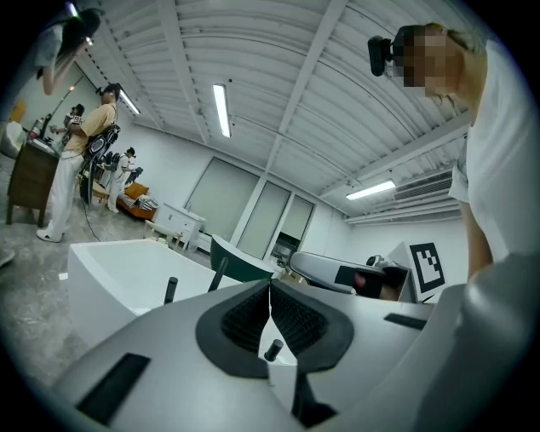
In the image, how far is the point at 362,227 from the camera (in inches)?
138.74

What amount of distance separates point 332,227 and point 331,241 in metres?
0.457

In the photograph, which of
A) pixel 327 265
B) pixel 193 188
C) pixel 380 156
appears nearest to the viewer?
pixel 327 265

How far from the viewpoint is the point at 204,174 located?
11.271 ft

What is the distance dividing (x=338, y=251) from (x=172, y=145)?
6.334 m

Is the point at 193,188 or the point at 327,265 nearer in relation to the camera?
the point at 327,265

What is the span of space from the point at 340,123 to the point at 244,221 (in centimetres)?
296.2

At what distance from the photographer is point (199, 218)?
2878 millimetres

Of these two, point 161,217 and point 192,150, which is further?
point 192,150

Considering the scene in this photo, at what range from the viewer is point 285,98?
4.948 feet

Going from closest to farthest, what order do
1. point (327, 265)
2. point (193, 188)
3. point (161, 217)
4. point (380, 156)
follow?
point (327, 265), point (380, 156), point (161, 217), point (193, 188)

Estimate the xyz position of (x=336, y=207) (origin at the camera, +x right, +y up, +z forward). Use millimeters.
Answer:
(2017, 257, 3637)

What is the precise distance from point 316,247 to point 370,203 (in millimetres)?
1986

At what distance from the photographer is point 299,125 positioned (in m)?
1.920

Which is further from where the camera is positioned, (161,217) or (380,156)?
(161,217)

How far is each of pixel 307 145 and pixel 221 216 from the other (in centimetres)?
273.2

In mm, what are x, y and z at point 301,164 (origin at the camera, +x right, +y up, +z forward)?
(770, 1234, 2942)

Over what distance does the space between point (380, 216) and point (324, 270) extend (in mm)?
3618

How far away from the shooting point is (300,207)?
382.3 cm

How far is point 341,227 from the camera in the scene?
12.793ft

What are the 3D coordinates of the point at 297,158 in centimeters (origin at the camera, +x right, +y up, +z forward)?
(63.4, 132.8, 277.1)

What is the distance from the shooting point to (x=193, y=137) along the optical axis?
125.01 inches

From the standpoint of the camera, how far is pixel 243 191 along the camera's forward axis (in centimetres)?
359.7
